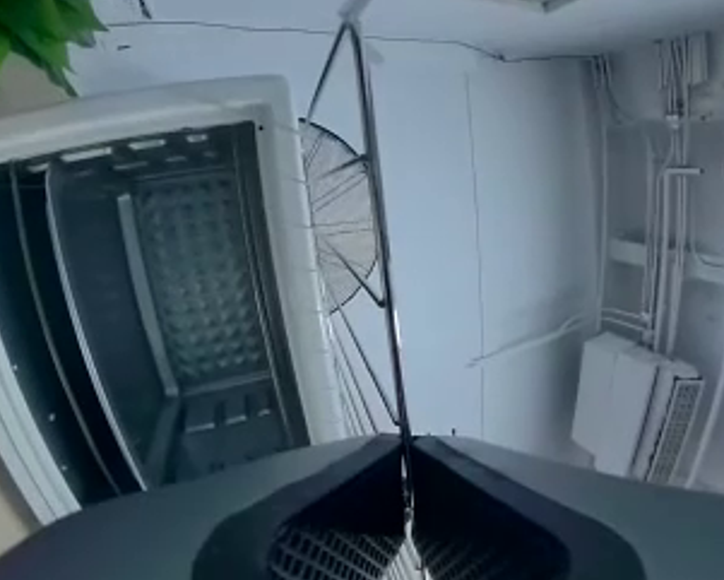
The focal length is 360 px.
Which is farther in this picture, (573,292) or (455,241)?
(573,292)

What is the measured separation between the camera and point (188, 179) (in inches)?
16.89

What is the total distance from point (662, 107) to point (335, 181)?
6.019ft

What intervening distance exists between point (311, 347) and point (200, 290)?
27.3 centimetres

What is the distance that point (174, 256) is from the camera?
45.0 centimetres

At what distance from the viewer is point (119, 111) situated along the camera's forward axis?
19.3 centimetres

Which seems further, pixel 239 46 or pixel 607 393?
pixel 607 393

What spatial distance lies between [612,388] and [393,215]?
1765 millimetres

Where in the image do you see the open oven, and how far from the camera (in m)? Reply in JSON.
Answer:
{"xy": [131, 311], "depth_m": 0.423}

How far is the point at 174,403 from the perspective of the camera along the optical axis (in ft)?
1.522

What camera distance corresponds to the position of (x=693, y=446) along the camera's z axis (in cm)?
162.5

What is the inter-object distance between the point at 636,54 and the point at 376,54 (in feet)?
5.024

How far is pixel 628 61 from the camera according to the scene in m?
1.525

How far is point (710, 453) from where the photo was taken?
172.7 cm

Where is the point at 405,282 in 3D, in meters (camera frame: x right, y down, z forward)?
(0.217, -0.035, 1.824)

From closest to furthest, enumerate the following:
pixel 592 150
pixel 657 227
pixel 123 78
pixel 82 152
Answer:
pixel 82 152 → pixel 123 78 → pixel 657 227 → pixel 592 150

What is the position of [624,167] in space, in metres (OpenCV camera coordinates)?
(1.620, -0.741, 1.826)

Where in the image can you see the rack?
(378, 239)

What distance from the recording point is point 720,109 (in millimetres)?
1149
